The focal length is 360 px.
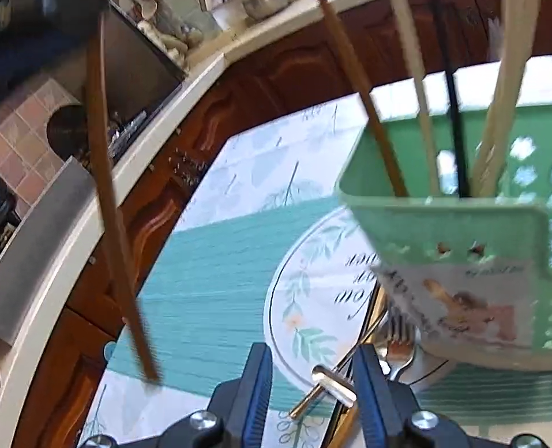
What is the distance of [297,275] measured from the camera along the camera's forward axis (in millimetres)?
327

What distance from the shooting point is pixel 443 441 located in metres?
0.057

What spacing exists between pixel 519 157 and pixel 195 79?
880mm

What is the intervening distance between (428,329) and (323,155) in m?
0.307

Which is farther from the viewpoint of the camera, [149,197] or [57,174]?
[149,197]

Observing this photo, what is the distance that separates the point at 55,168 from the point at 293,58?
2.735ft

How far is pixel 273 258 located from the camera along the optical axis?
365mm

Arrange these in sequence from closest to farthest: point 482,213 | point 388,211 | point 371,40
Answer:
1. point 482,213
2. point 388,211
3. point 371,40

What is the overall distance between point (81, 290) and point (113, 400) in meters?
0.232

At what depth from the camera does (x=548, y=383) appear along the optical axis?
146 mm

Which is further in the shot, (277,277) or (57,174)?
(57,174)

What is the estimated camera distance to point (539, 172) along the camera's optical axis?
0.134 m

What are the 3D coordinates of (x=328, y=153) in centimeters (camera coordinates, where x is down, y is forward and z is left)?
(-9.2, 44.7, -6.6)

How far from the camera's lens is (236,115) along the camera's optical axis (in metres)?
0.983

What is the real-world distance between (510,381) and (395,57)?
891 millimetres

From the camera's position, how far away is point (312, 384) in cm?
24.1

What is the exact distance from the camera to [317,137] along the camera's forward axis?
0.494 metres

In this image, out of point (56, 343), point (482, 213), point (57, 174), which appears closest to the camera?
point (482, 213)

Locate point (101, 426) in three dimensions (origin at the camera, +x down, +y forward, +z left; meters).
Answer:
(0.234, 0.337, 0.219)

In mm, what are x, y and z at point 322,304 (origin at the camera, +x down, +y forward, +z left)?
(67, 289, -39)

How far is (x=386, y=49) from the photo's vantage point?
32.85 inches

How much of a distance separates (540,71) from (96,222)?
2.340ft
